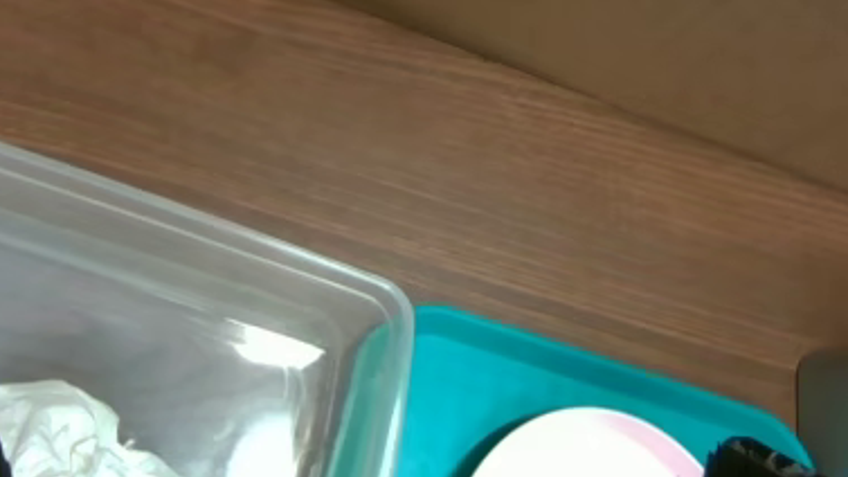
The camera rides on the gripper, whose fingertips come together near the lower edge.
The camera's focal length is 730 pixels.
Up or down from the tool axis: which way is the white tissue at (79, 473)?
down
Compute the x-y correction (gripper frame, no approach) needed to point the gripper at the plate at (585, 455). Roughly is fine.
13 centimetres right, then 24 centimetres down
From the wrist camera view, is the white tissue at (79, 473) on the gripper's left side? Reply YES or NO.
YES
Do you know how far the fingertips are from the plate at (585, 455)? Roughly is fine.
36 centimetres
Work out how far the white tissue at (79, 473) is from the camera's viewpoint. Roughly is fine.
31 centimetres
